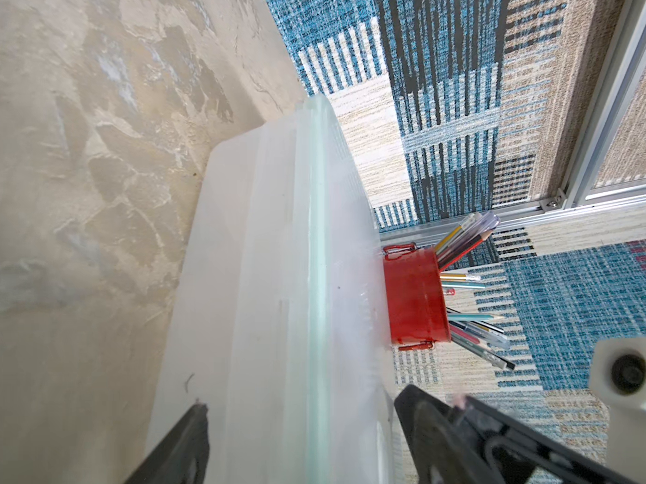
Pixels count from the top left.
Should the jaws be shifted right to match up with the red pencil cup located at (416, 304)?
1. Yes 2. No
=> 1
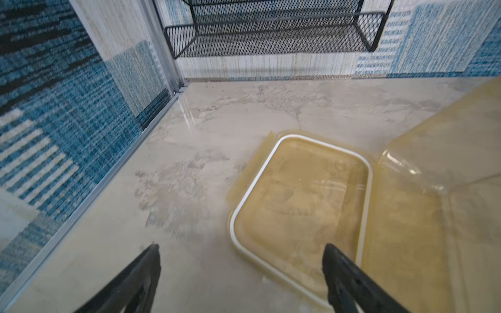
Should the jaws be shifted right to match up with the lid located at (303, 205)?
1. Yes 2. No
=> 1
